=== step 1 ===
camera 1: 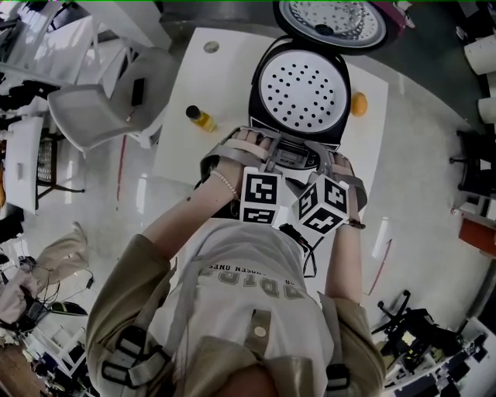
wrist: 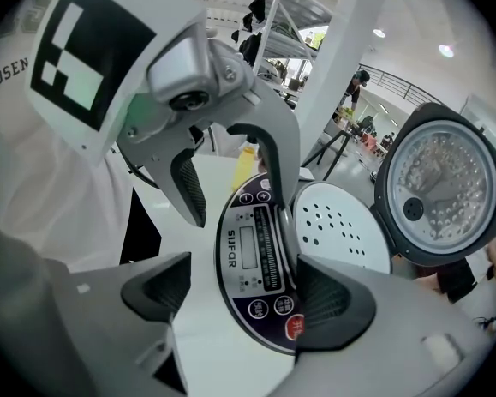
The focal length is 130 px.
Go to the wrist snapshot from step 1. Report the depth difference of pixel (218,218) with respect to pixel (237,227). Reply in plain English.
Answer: Taking pixel (237,227) as the reference, pixel (218,218) is farther away by 22.2 cm.
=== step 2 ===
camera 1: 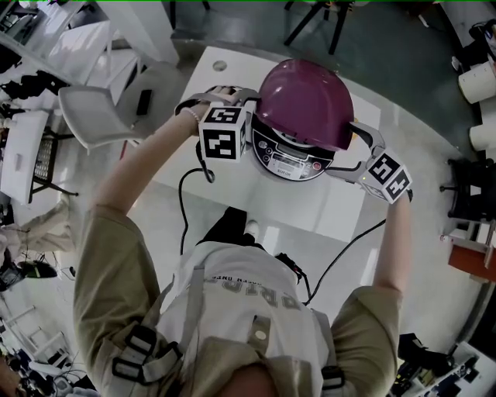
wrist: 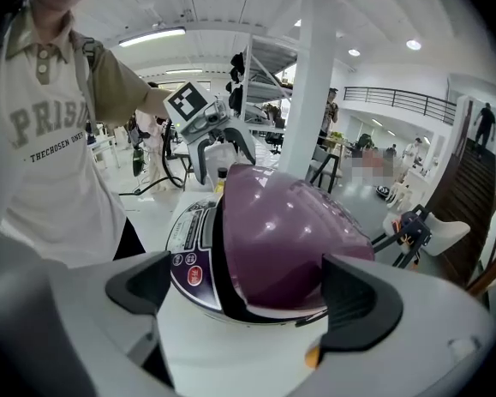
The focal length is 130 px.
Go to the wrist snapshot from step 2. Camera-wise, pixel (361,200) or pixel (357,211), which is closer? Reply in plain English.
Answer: Out of pixel (361,200) and pixel (357,211), closest to the camera is pixel (357,211).
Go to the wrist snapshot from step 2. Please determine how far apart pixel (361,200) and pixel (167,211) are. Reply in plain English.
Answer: Taking depth into account, pixel (361,200) and pixel (167,211) are 300.2 cm apart.
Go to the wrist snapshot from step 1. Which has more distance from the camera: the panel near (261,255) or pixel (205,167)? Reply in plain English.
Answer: When pixel (205,167) and the panel near (261,255) are compared by camera distance, the farther is pixel (205,167).
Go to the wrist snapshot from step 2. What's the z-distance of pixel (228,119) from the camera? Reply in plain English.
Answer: Along the camera's viewing axis, pixel (228,119) is 22.7 cm out.
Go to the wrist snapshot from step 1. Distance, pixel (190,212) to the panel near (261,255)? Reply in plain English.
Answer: In the real scene, pixel (190,212) and the panel near (261,255) are separated by 8.4 cm, point to point.
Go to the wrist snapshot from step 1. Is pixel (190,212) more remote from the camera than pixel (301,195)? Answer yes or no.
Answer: no
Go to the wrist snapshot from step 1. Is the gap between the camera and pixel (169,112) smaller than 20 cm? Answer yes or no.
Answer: yes
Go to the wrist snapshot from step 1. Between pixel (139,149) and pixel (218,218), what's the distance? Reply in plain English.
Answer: Straight-line distance, pixel (139,149) to pixel (218,218): 27.9 cm.
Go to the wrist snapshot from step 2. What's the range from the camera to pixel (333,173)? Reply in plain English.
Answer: The camera depth at pixel (333,173) is 116.8 cm.
